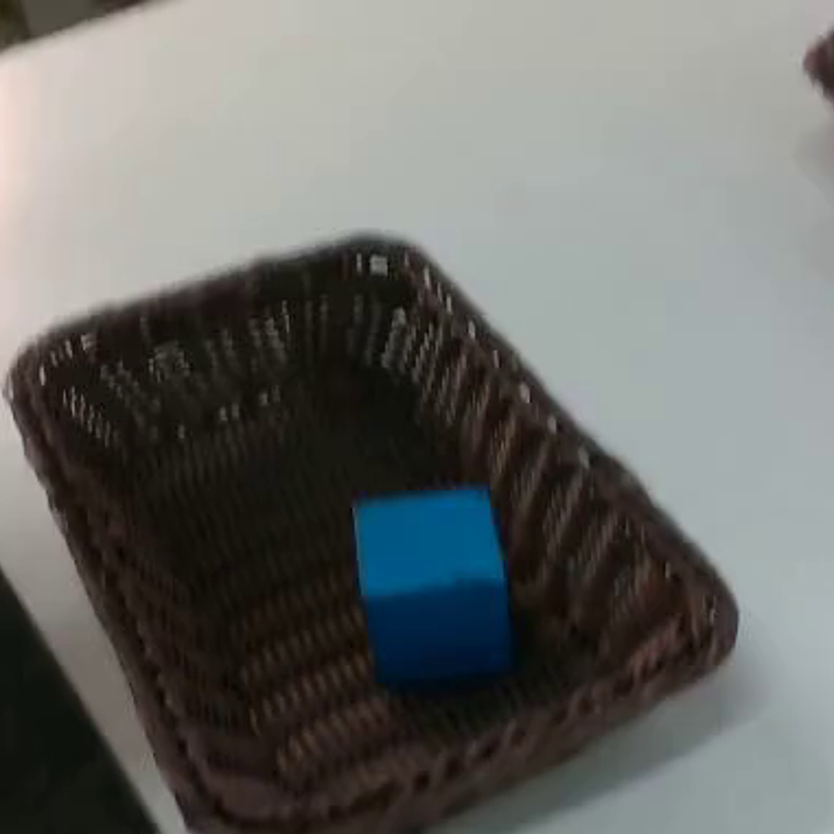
Is it a mistake to try to cover the blue cube near x=432, y=570 with a cloth cut exactly to the outline of the basket near x=206, y=425?
Answer: No.
Someone mistakenly called the bigger of these two the smaller one. Which did they call smaller, the blue cube near x=432, y=570 or the basket near x=206, y=425?
Answer: The basket.
If a spotlight crossed the photo starting at the right edge, would it light the basket near x=206, y=425 before or after lighting the centre?
Answer: After.
